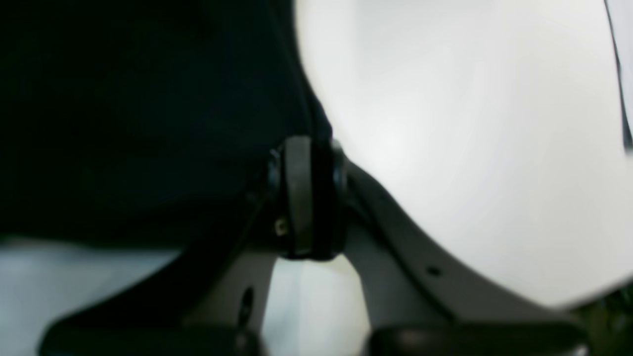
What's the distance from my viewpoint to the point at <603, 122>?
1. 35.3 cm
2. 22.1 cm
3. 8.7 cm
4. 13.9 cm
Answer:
2. 22.1 cm
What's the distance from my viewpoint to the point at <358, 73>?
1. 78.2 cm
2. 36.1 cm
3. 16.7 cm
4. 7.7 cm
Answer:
3. 16.7 cm
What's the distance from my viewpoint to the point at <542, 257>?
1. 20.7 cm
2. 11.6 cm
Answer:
1. 20.7 cm
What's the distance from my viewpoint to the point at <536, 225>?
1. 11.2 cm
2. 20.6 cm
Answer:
2. 20.6 cm
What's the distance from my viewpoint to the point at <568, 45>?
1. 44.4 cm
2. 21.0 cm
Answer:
2. 21.0 cm
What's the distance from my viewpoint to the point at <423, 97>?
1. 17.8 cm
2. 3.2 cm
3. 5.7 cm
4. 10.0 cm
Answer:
1. 17.8 cm
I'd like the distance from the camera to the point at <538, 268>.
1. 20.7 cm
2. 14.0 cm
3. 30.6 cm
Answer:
1. 20.7 cm
